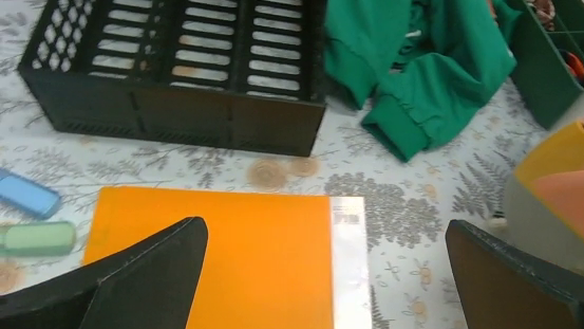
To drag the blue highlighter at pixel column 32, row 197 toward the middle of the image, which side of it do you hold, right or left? Right.
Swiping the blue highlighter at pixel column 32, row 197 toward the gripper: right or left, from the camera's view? Right.
